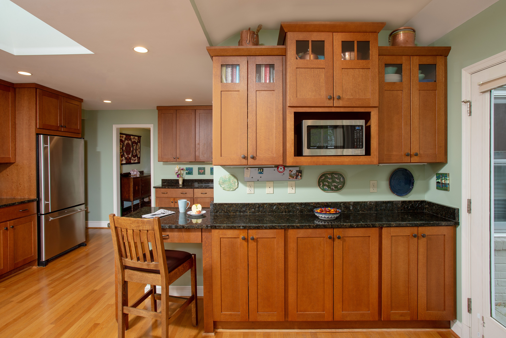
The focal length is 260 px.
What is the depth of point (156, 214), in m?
2.33
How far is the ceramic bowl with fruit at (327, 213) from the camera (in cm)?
209.0
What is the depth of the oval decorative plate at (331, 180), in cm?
238.3
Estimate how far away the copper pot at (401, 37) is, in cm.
212.9
